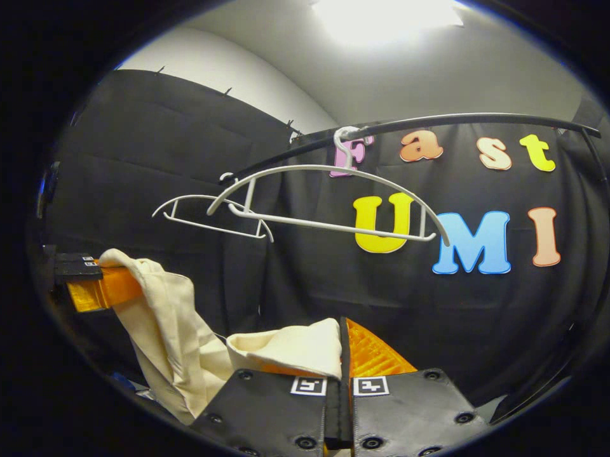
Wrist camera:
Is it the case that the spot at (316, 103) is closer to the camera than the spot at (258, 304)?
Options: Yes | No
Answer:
No
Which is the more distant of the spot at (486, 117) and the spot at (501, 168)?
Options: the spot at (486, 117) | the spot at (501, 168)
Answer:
the spot at (501, 168)
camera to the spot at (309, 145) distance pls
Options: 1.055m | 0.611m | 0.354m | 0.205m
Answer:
0.354m
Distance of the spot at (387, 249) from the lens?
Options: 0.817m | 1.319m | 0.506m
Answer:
0.817m
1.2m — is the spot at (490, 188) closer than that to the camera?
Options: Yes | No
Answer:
Yes
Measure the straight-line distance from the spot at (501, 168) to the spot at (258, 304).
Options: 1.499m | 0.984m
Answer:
1.499m
